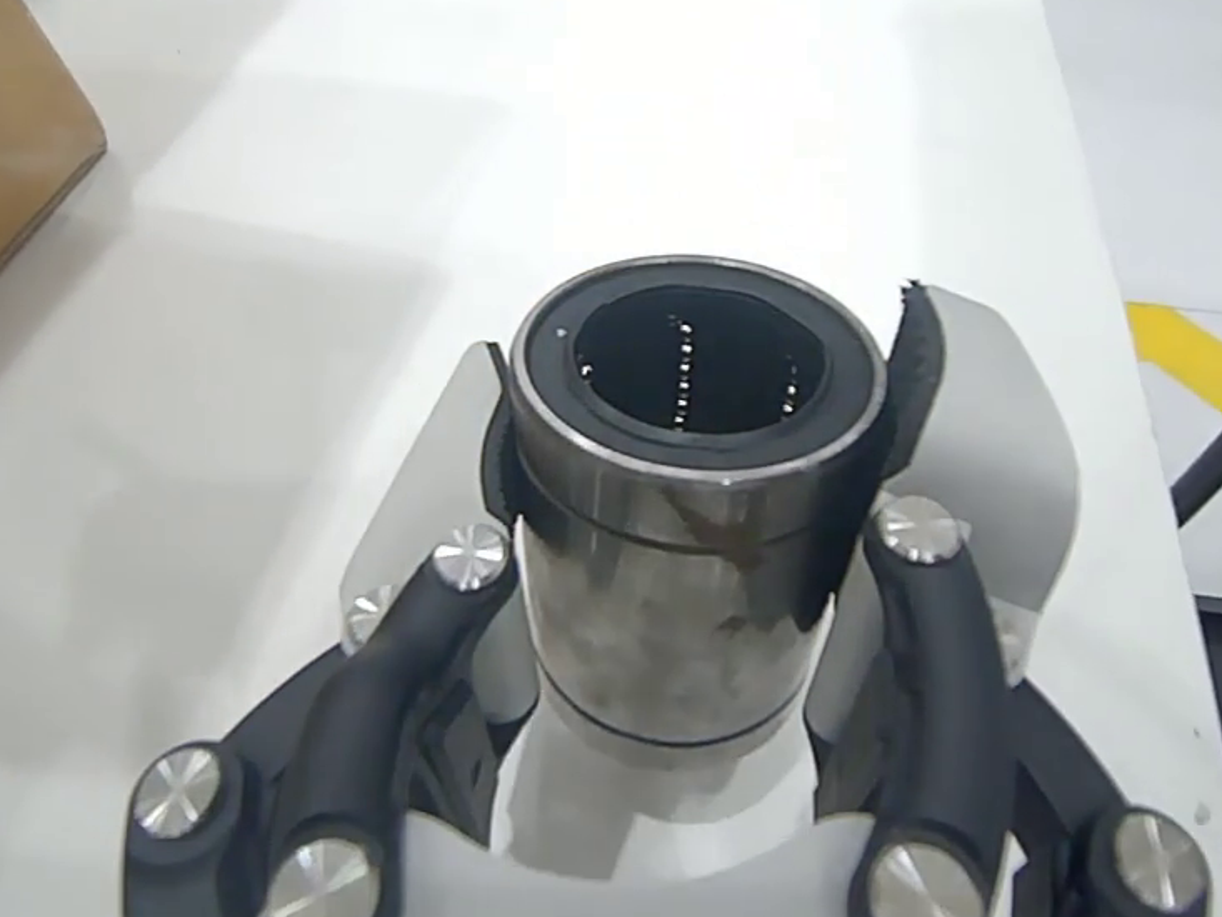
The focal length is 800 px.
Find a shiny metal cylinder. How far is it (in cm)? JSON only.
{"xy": [682, 529], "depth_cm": 9.2}
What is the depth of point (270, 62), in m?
0.303
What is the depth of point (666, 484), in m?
0.089
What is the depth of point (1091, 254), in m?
0.228
